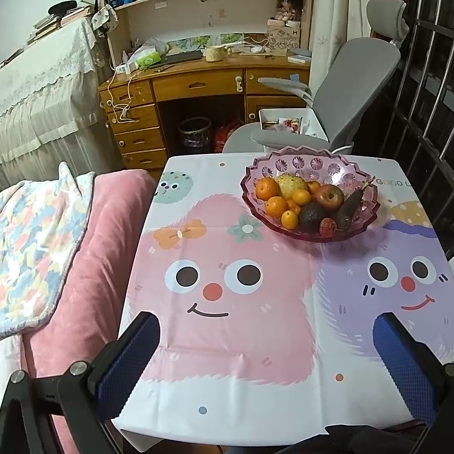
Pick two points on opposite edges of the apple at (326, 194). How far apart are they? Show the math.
Real size ≈ 5.5 cm
Edge pixels: (319, 187), (340, 206)
Apparent size = √((340 - 319)² + (206 - 187)²) = 28 px
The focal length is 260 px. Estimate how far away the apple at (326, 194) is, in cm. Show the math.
Distance from the camera = focal length · real size / apparent size = 260 · 5.5 / 28 = 51.1 cm
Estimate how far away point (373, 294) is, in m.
0.424
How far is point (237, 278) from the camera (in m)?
0.444
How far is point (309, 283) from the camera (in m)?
0.439
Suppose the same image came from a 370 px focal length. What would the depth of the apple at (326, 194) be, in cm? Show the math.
Distance from the camera = focal length · real size / apparent size = 370 · 5.5 / 28 = 72.7 cm
